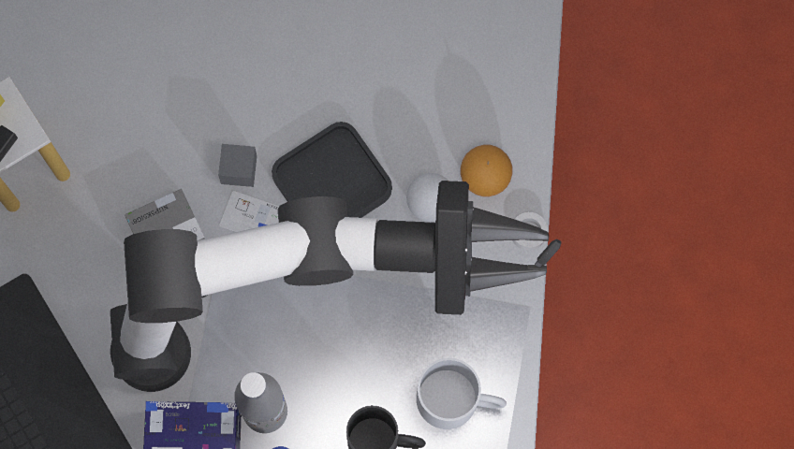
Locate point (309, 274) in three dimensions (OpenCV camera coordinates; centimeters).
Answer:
(-9.9, 5.7, 194.1)

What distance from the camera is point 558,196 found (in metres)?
3.007

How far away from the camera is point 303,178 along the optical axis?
2360 millimetres

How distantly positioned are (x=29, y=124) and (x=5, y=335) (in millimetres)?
297

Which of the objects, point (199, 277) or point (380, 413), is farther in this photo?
point (380, 413)

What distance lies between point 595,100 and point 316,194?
2.806 ft

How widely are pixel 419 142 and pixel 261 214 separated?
24.0 centimetres

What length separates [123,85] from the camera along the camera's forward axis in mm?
2392

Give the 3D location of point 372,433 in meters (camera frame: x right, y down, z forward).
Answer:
(-0.033, 0.278, 2.273)

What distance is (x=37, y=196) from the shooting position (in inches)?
92.60

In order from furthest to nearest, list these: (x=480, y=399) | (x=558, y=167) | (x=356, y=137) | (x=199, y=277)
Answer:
(x=558, y=167) > (x=356, y=137) > (x=480, y=399) > (x=199, y=277)

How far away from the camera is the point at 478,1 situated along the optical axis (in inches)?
95.62

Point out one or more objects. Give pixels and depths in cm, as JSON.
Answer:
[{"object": "mug", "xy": [377, 430], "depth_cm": 227.4}]

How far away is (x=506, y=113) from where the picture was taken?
7.837 ft

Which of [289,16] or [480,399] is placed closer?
[480,399]

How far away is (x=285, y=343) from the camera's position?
230.5cm

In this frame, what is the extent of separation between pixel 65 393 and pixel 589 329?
1.027 meters

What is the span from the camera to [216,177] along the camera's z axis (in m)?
2.362
